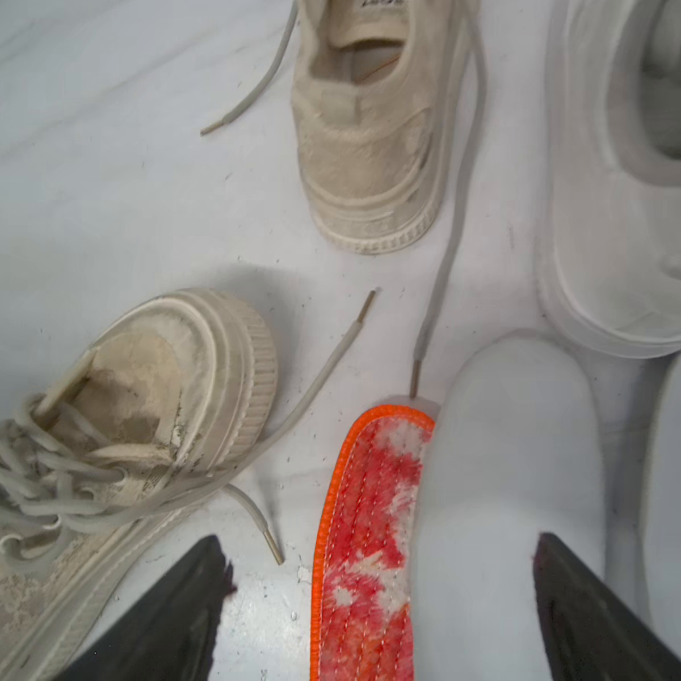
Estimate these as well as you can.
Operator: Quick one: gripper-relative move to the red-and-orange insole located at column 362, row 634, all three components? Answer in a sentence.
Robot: Seen from the gripper's frame, the fingertips reach the red-and-orange insole located at column 362, row 634 by moving 7 millimetres to the left, 102 millimetres down and 37 millimetres forward.
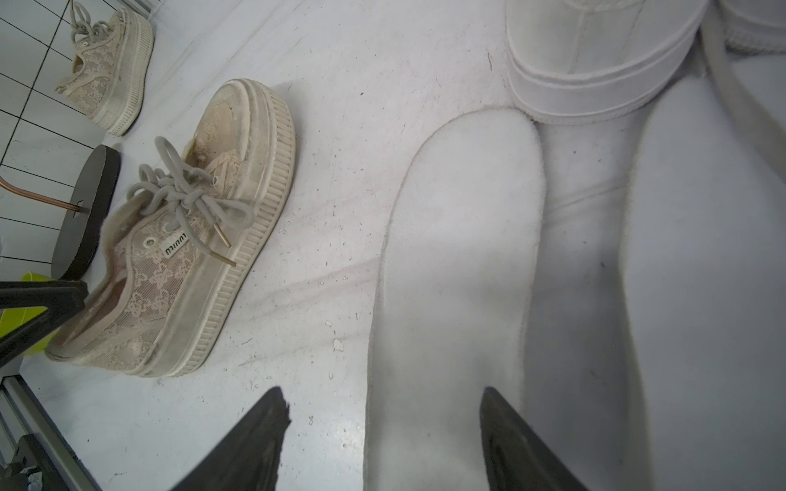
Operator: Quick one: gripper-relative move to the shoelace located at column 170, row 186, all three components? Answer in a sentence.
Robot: Seen from the gripper's frame, the fingertips reach the shoelace located at column 170, row 186 by moving 160 millimetres to the left, 33 millimetres up and 137 millimetres forward.
